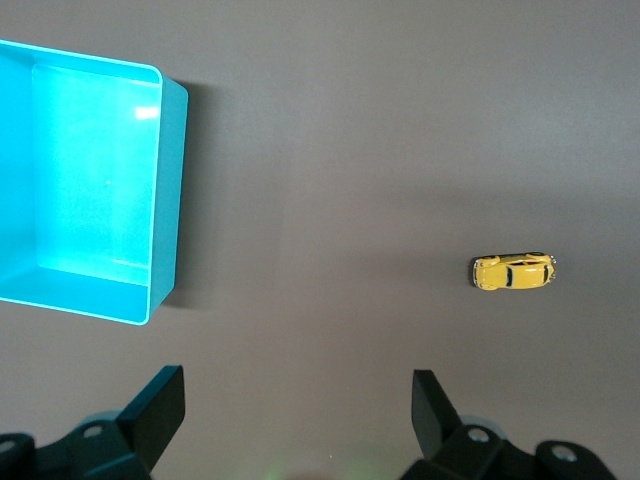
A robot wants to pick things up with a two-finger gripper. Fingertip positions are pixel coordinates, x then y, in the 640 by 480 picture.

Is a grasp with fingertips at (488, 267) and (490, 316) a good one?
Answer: No

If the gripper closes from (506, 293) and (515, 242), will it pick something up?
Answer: Yes

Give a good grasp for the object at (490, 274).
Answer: [[507, 241], [517, 295]]

